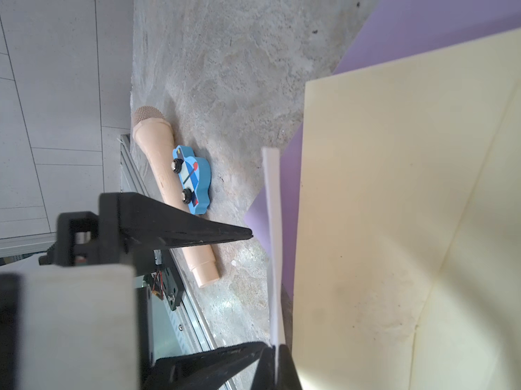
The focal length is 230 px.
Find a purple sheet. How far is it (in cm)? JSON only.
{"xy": [406, 28], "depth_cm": 10.6}
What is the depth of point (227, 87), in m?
0.22
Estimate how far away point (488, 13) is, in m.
0.09
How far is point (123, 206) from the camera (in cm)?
11.7
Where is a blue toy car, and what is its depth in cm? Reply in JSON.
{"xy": [189, 167], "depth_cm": 26.3}
